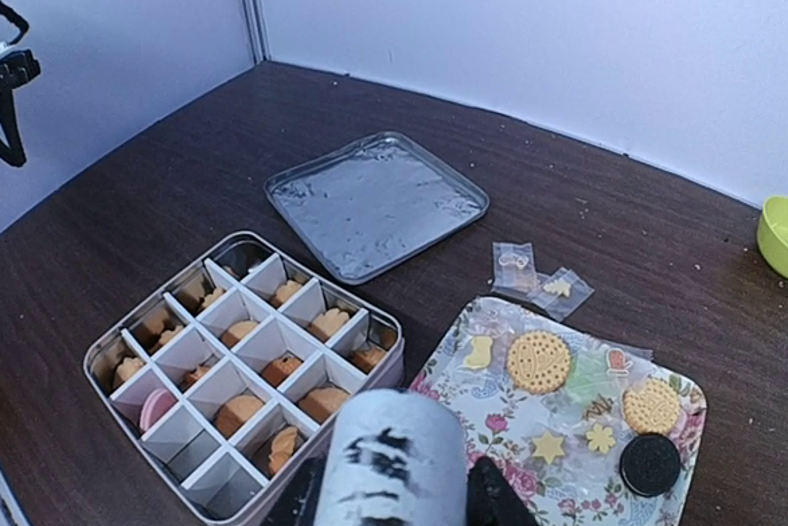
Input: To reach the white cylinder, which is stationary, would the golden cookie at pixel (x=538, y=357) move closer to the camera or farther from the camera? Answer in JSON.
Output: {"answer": "closer"}
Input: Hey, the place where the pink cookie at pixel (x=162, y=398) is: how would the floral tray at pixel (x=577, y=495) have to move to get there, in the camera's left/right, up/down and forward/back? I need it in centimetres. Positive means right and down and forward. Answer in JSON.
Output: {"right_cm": -28.1, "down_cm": -5.9, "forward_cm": 2.3}
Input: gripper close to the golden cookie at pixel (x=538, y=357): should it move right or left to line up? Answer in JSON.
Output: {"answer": "right"}
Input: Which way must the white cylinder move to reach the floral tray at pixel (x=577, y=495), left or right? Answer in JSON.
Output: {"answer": "right"}
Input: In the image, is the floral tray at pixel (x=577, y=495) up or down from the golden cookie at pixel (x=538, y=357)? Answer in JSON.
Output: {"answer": "down"}
